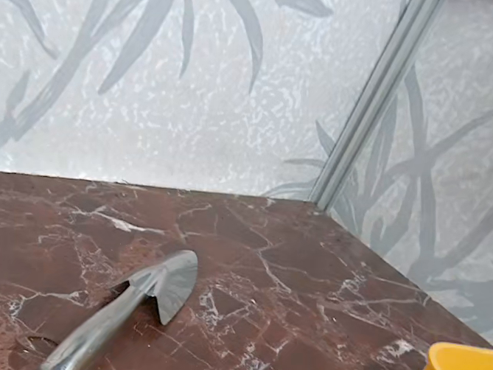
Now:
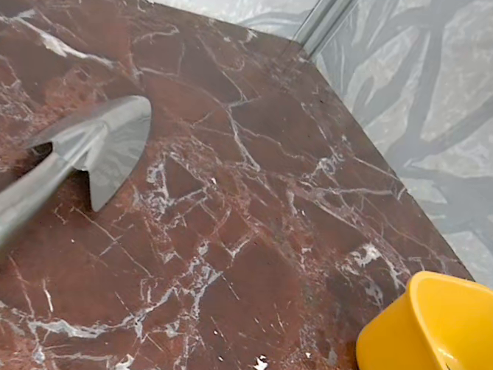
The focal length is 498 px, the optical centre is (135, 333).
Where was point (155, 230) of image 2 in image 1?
[210, 336]
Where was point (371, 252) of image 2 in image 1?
[403, 346]
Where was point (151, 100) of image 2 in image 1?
[196, 252]
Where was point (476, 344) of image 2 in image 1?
out of view
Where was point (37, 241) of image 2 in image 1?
[124, 347]
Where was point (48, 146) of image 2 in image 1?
[126, 283]
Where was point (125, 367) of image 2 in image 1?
out of view
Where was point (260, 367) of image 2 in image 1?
out of view
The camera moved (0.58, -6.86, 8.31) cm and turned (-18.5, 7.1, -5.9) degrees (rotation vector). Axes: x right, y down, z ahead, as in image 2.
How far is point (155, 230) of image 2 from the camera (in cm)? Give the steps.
Match in image 1: (210, 336)
Lens distortion: small, but non-square pixels can throw off triangulation
Estimated depth ≈ 35.2 cm
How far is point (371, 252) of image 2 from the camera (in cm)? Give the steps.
Match in image 1: (403, 346)
Lens distortion: small, but non-square pixels can throw off triangulation
Estimated depth ≈ 48.9 cm
